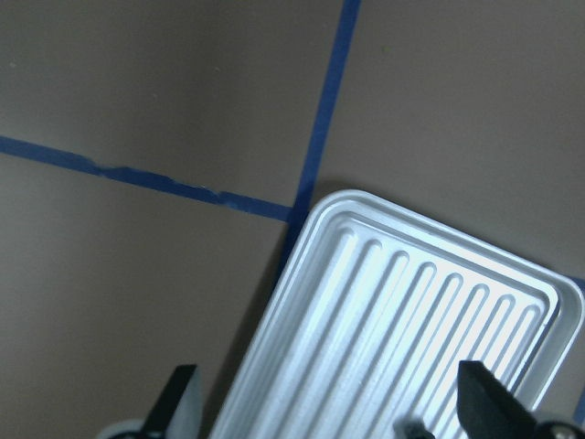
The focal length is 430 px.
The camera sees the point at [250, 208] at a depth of 27.0 cm.
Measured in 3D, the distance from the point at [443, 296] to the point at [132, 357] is 21.2 cm.
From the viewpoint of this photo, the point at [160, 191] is 26.5 cm away.
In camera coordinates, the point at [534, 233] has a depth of 28.4 cm.
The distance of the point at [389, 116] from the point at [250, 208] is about 10.4 cm.
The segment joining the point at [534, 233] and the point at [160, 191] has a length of 24.6 cm.
